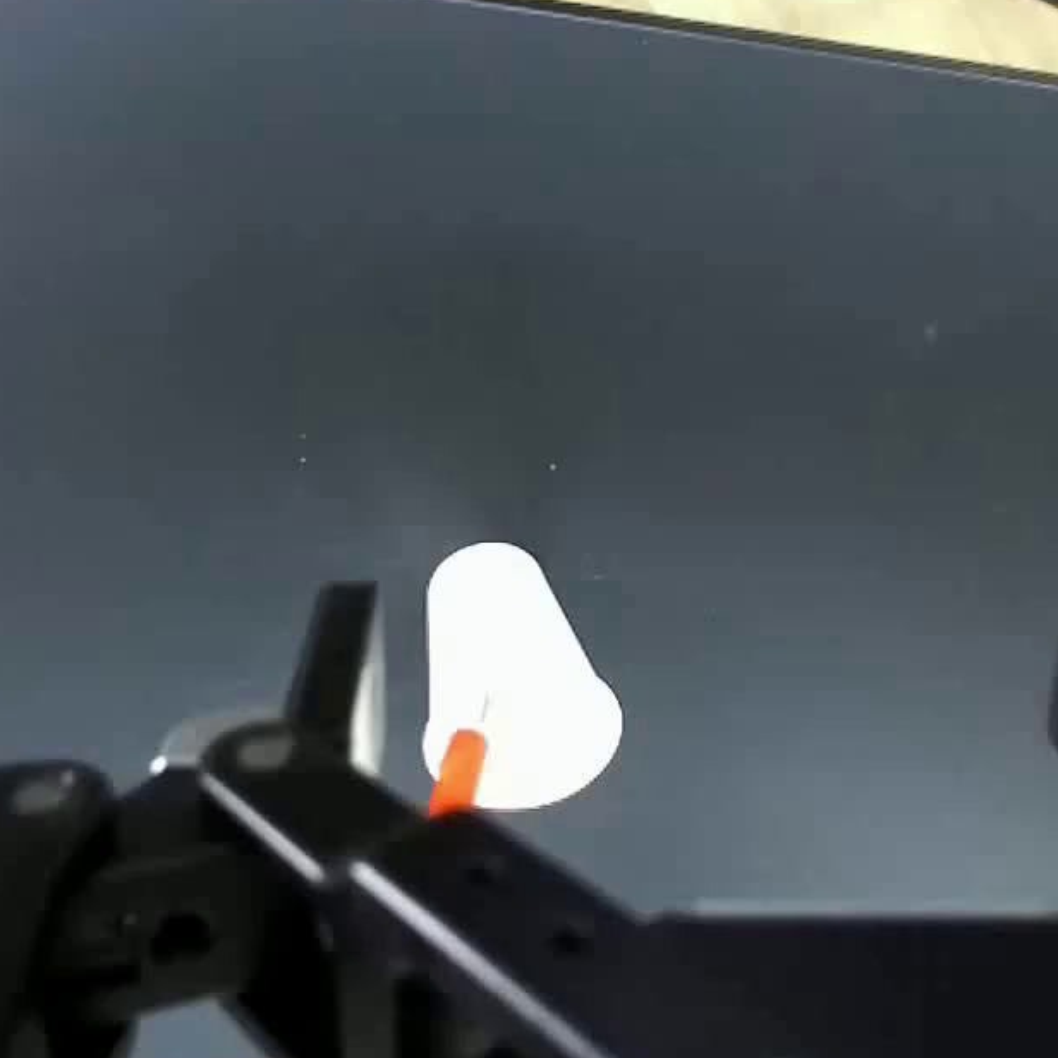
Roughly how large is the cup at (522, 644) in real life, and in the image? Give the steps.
Actual span ≈ 12.7 cm
Endpoints: (522, 550), (522, 809)
Span in pixels = 809 - 550 = 259 px
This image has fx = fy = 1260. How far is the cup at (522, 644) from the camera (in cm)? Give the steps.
Depth = focal length · actual span / span in pixels = 1260 · 12.7 / 259 = 61.8 cm
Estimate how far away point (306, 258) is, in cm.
53.5
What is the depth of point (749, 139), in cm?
53.8
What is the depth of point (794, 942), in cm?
9.5
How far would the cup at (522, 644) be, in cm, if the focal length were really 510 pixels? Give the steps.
Depth = focal length · actual span / span in pixels = 510 · 12.7 / 259 = 25.0 cm
